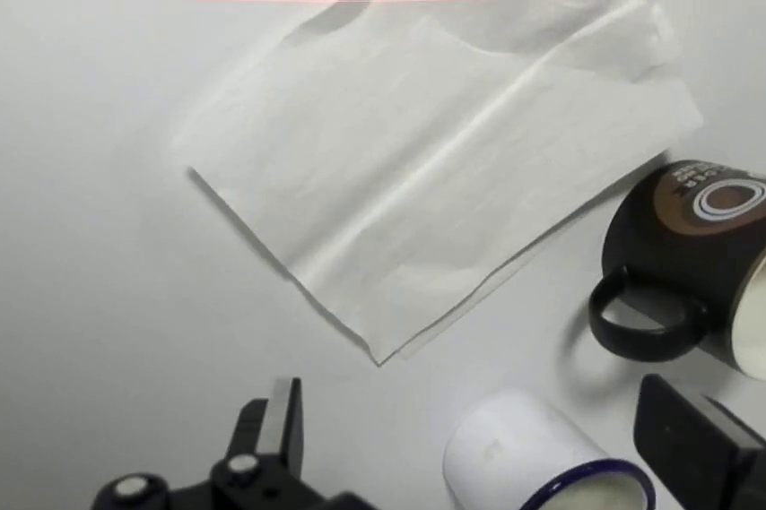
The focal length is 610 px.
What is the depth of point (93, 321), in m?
0.275
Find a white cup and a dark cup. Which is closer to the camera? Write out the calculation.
White cup: at (517, 453), depth ≈ 32.8 cm
Dark cup: at (718, 251), depth ≈ 27.9 cm
Compare the depths: 27.9 < 32.8
Closer: dark cup
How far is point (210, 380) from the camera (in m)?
0.306
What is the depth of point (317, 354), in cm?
31.9
